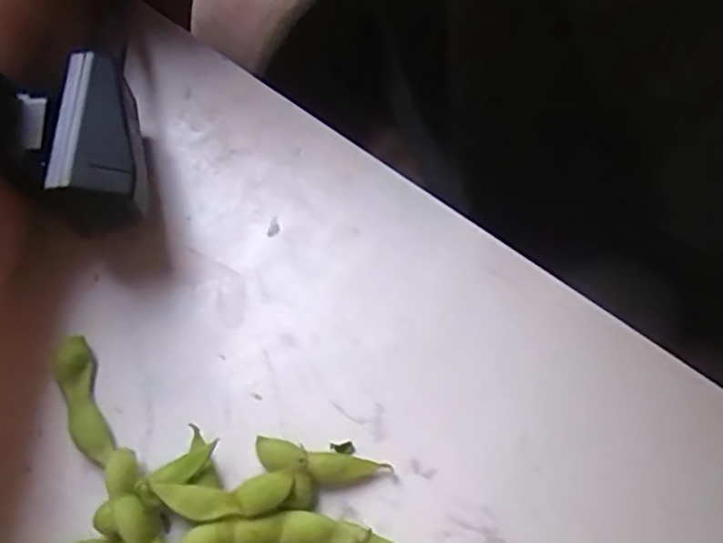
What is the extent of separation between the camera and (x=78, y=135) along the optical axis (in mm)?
236

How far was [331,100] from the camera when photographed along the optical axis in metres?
0.445

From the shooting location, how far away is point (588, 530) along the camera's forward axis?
21.5 centimetres

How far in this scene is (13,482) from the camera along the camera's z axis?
23.2 centimetres

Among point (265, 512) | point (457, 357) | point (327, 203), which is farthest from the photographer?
point (327, 203)

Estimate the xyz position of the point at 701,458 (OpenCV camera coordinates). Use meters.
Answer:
(0.118, 0.065, 0.222)

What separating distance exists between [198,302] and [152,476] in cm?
7.1

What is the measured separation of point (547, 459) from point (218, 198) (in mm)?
168

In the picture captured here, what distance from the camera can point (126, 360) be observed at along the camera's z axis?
0.246 meters

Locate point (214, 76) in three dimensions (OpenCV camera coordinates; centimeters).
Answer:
(-6.9, -9.2, 30.2)

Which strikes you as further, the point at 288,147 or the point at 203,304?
the point at 288,147

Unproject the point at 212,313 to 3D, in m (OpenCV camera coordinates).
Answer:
(-0.059, 0.017, 0.255)

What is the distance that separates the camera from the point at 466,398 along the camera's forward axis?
0.772 ft

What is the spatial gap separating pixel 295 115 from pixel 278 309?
0.092 metres

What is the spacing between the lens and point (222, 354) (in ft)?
0.811

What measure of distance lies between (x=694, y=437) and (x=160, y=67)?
0.898 feet

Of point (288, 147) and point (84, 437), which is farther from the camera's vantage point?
point (288, 147)

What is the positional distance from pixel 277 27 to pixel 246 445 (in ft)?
1.000

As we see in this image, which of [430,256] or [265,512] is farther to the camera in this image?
[430,256]

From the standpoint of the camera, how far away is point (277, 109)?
0.954 feet

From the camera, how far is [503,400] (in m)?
0.234

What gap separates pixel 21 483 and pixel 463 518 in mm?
159

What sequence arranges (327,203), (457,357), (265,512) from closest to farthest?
1. (265,512)
2. (457,357)
3. (327,203)
